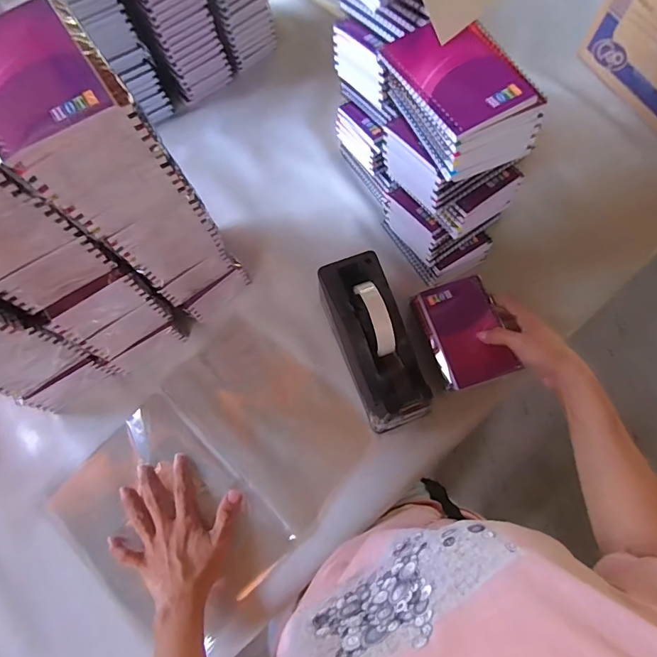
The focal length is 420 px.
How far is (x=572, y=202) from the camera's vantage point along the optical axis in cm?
68.2

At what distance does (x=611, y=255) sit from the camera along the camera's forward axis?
2.188 ft

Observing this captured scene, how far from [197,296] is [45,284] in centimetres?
17.6

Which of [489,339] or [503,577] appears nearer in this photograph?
[503,577]

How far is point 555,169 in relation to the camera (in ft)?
2.24

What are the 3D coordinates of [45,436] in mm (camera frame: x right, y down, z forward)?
(-352, 134, 543)

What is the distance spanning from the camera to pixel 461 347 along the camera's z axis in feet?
1.68

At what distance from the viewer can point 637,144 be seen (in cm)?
65.4

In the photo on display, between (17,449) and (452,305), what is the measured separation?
0.56 m

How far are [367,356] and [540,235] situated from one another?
43.6cm

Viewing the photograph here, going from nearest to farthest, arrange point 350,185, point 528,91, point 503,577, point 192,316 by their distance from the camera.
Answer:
1. point 503,577
2. point 528,91
3. point 192,316
4. point 350,185

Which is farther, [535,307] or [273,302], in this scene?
[535,307]

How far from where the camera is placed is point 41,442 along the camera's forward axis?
1.774ft

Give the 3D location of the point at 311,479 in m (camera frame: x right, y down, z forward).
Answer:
(-0.020, 0.183, 0.519)

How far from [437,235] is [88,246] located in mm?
372

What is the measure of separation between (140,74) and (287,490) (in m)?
0.64

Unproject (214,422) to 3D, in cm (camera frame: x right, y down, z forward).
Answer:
(-14.4, 11.8, 54.3)

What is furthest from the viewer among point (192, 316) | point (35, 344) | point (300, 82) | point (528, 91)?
point (300, 82)

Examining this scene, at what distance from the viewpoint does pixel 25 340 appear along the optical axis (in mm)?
429

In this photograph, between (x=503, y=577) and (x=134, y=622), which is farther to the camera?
(x=134, y=622)

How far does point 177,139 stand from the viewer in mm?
683

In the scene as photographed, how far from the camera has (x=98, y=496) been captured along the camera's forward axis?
1.692 feet

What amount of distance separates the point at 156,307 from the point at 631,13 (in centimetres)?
81.4
